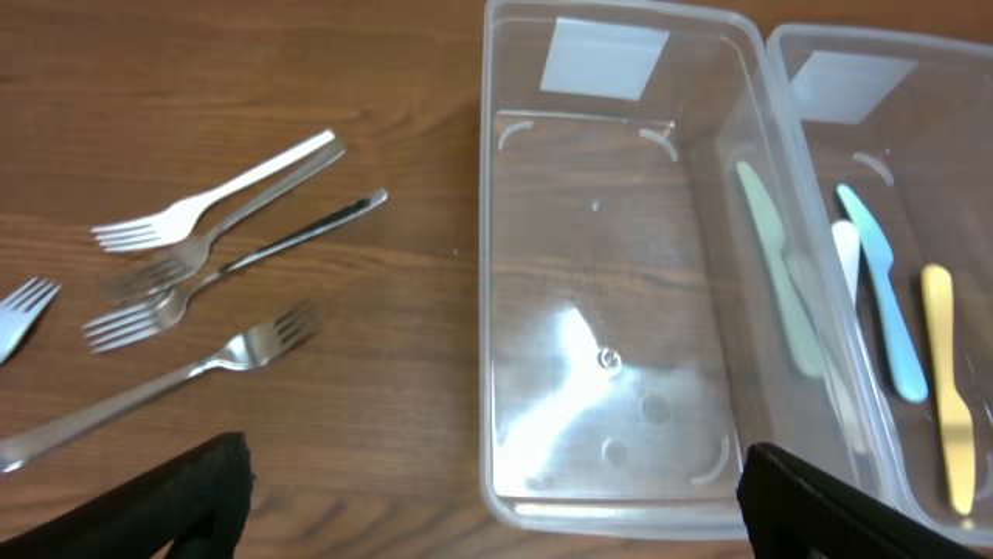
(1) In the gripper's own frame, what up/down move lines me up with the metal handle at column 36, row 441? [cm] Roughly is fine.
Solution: down 13 cm
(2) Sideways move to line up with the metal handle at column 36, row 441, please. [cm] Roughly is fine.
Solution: left 26 cm
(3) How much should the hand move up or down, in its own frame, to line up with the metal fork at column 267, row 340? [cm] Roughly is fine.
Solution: down 10 cm
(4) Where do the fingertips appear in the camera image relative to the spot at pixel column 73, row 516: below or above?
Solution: above
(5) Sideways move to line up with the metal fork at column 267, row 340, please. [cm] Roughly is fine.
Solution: left 14 cm
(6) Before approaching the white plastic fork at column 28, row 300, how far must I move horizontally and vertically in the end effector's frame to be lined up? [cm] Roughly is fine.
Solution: left 29 cm / down 7 cm
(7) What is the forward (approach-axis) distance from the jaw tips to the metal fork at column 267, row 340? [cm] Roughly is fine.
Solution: 19 cm
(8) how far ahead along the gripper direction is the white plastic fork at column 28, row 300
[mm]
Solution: 198 mm
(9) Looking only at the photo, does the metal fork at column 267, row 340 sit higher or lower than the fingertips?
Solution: higher
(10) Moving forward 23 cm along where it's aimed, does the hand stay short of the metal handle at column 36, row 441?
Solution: no
